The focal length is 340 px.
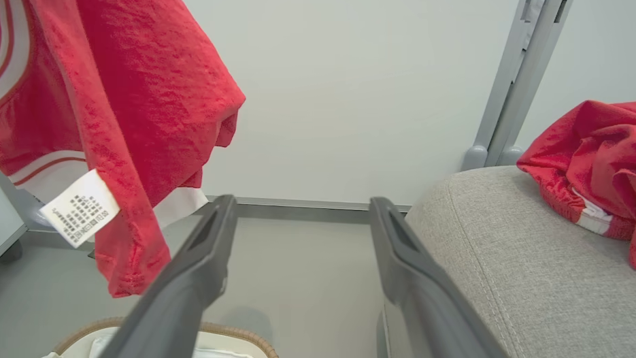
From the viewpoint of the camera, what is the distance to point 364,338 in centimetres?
59.4

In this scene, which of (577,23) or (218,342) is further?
(577,23)

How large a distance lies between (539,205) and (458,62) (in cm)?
35.5

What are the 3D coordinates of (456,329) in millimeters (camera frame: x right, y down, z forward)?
(27, 29, 66)

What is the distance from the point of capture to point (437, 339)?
0.067 metres

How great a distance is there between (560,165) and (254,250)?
590mm

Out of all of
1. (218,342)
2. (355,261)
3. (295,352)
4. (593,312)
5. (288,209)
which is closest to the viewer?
(593,312)

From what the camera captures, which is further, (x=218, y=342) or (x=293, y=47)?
(x=293, y=47)

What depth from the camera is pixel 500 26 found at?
57.6cm

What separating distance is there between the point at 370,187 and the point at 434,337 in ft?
2.286

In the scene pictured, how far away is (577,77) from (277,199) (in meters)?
0.624

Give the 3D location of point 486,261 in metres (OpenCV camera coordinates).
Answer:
(0.150, 0.074, 0.310)

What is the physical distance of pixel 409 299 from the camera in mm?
79

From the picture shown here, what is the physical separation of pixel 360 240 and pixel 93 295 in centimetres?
58.2

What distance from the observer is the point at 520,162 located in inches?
14.69

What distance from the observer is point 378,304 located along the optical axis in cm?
65.1

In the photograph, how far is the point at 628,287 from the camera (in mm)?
256

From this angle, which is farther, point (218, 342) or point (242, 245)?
point (242, 245)

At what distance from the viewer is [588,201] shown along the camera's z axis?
11.91 inches

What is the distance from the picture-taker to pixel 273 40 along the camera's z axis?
1.932ft

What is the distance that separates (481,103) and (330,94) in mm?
284

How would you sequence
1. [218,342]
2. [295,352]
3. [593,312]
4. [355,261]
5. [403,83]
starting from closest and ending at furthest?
[593,312], [218,342], [295,352], [403,83], [355,261]

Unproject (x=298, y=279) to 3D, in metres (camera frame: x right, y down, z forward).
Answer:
(-0.042, 0.209, 0.693)
